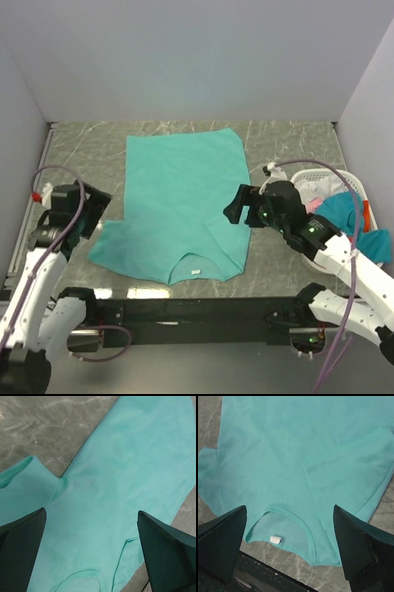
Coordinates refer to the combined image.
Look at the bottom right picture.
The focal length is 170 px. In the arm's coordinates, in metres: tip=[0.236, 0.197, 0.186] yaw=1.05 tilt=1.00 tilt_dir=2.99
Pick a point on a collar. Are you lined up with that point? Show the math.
Collar: at (283, 516)
Spot straight below the gripper: (341, 502)
Gap right in the picture ≈ -0.125 m
Gap up in the picture ≈ -0.034 m
Picture right, in the arm's axes = (cos(yaw), sin(yaw)) = (cos(1.05), sin(1.05)) = (0.498, 0.867)
Picture up, in the arm's axes = (-sin(yaw), cos(yaw)) = (-0.867, 0.498)
Move = gap right × picture right + gap up × picture up = -0.125 × (0.498, 0.867) + (-0.034) × (-0.867, 0.498) = (-0.033, -0.125) m
Target = tip + move = (0.236, 0.197) + (-0.033, -0.125) = (0.203, 0.072) m
Length of the move = √((-0.033)² + (-0.125)²) = 0.129 m
Lined up (within 0.02 m)? 0.129 ≥ 0.02, so no
